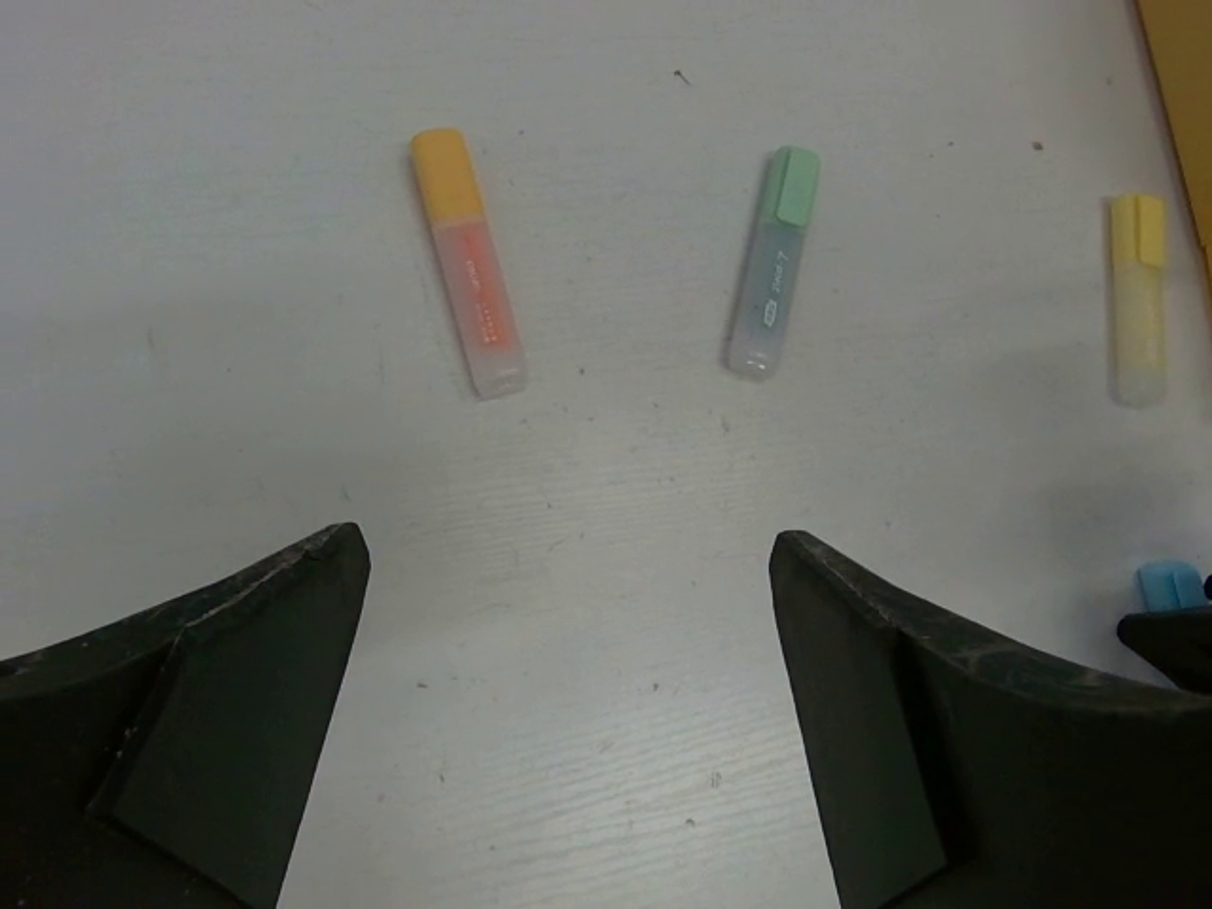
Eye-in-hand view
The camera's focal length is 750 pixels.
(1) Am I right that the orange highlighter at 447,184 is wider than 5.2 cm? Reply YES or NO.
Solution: NO
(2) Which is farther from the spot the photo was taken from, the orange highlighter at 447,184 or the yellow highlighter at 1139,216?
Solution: The yellow highlighter is further away.
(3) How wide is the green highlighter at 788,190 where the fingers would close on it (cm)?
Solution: I'd say 2.3 cm.
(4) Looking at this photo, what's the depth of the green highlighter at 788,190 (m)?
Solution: Estimated at 0.348 m.
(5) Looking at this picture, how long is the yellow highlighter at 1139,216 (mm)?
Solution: Somewhere around 113 mm.
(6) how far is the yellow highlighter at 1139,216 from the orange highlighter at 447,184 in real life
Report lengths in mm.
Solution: About 360 mm, straight-line.
